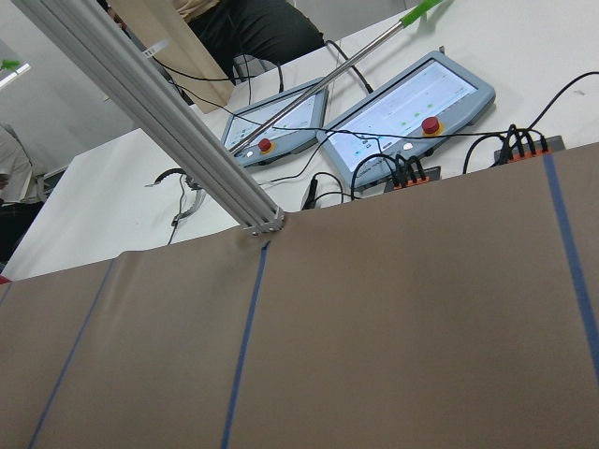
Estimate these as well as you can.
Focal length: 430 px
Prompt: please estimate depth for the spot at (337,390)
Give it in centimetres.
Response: Looks like 47.9 centimetres.

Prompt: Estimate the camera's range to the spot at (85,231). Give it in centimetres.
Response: I'd say 127.8 centimetres.

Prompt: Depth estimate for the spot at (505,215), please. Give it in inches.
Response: 19.6 inches, roughly.

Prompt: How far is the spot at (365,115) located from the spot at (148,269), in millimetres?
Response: Straight line: 514 millimetres.

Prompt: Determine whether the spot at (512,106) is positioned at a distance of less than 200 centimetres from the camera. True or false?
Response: true

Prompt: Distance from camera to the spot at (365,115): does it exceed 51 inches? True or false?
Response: false

